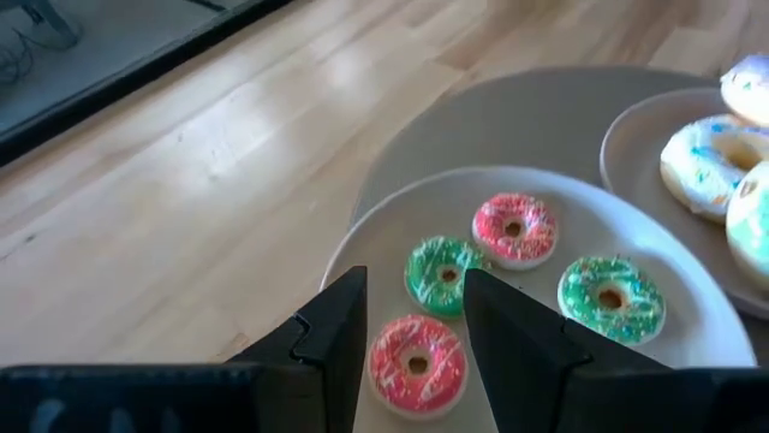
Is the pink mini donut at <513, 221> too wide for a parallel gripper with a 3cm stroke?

Yes

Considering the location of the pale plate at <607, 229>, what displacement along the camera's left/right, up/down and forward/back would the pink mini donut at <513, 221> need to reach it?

Right 5.4cm, down 0.4cm, back 0.9cm

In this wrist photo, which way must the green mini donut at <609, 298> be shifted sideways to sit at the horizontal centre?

Left

